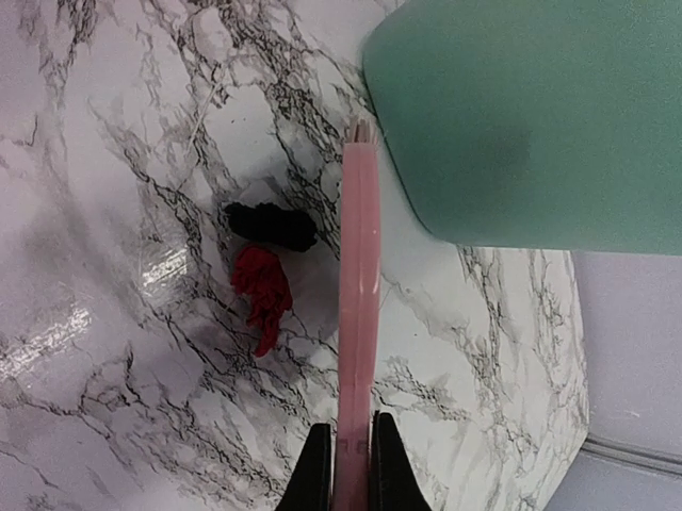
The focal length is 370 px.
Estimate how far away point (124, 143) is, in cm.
15.9
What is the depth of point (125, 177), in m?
0.160
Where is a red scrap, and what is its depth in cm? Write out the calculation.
Location: (259, 277)
Endpoints: (248, 245), (277, 337)
Span in pixels = √((277 - 248)² + (337 - 245)²) = 96 px
Real span ≈ 5.3 cm
Distance = focal length × real span / span in pixels = 370 × 5.3 / 96 = 20.4 cm
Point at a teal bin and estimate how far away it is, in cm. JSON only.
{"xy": [529, 114], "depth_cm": 14.5}
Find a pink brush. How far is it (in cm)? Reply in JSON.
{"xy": [360, 236], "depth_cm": 8.7}
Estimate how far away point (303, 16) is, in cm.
21.3
